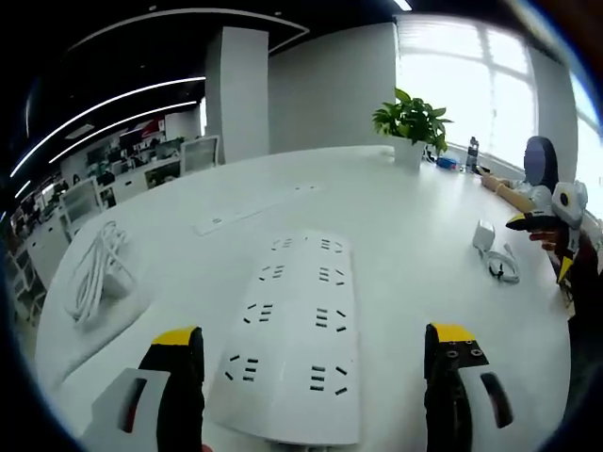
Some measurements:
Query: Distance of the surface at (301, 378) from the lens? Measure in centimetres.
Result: 9.2
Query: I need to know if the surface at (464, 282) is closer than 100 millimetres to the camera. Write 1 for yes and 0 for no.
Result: 0
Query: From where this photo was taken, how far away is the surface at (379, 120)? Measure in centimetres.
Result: 80.5
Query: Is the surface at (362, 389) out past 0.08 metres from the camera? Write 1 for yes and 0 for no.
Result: 1
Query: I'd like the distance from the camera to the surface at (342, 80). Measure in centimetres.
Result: 202.8
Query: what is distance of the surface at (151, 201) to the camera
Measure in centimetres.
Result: 45.4
